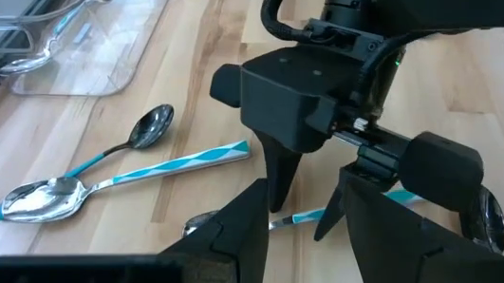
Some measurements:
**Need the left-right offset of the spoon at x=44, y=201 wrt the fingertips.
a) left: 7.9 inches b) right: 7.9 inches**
a

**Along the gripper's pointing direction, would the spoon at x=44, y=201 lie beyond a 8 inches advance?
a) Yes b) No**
b

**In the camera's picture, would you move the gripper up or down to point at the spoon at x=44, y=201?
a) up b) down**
b

